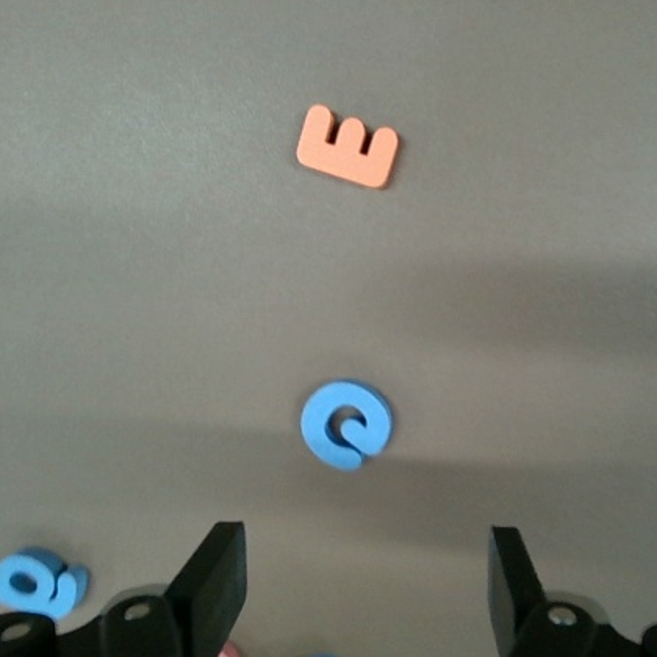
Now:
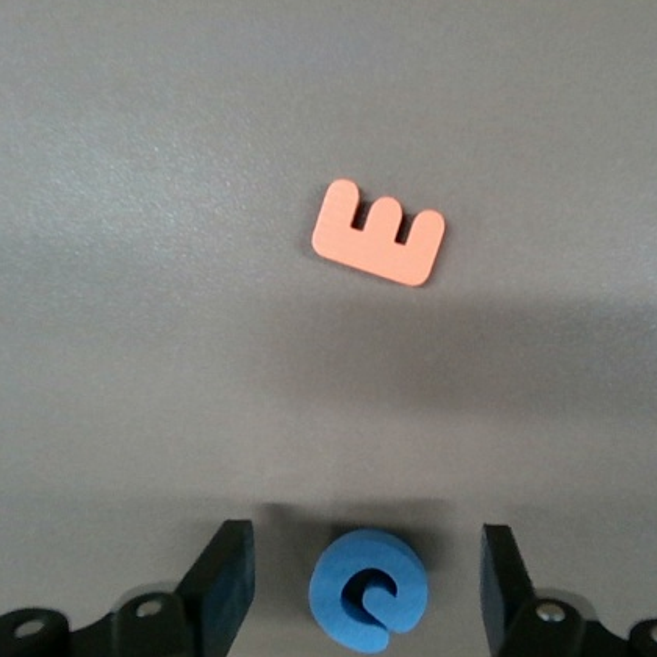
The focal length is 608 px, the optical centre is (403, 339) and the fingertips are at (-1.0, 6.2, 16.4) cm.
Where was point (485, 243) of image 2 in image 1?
[433, 153]
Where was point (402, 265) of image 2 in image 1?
[365, 171]
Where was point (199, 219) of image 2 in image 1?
[213, 140]
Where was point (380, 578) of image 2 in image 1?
[354, 412]
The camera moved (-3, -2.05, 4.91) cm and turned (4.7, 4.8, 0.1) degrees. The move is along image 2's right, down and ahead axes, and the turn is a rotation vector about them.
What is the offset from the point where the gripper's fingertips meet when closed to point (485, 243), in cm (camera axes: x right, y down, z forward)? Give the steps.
Same point in image 1: (433, 153)
Lens distortion: small
Corrected for the turn = (433, 153) rotated by (-4.7, -4.8, -0.1) degrees = (382, 206)
Parallax in x = 382 − 485 = -103 px
Pixels from centre = 382 − 403 = -21 px
Depth = (focal length × move right − pixels from centre × move ahead) / parallax = (608 × (-3) − (-21) × 4.91) / (-103) = (-1824 − (-103.11)) / (-103) = -1720.89 / (-103) = 16.7 cm
Right of the camera = (x − centre x) × depth / focal length = (485 − 403) × 16.7 / 608 = 2.3 cm
Down from the camera = (y − centre y) × depth / focal length = (243 − 339) × 16.7 / 608 = -2.6 cm
From the fingertips = (right, down, depth) − fingertips = (2.3, -2.6, 16.7) − (-1.0, 6.2, 16.4) = (3.3, -8.8, 0.3) cm
Would the fingertips close on that exact spot? no
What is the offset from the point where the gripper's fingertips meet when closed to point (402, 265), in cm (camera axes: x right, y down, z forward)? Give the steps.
Same point in image 1: (365, 171)
Lens distortion: small
Corrected for the turn = (365, 171) rotated by (-4.7, -4.8, -0.1) degrees = (314, 223)
Parallax in x = 314 − 402 = -88 px
Pixels from centre = 314 − 403 = -89 px
Depth = (focal length × move right − pixels from centre × move ahead) / parallax = (608 × (-3) − (-89) × 4.91) / (-88) = (-1824 − (-436.99)) / (-88) = -1387.01 / (-88) = 15.8 cm
Right of the camera = (x − centre x) × depth / focal length = (402 − 403) × 15.8 / 608 = 0.0 cm
Down from the camera = (y − centre y) × depth / focal length = (265 − 339) × 15.8 / 608 = -1.9 cm
From the fingertips = (right, down, depth) − fingertips = (0.0, -1.9, 15.8) − (-1.0, 6.2, 16.4) = (1.0, -8.1, -0.6) cm
Would the fingertips close on that exact spot? no
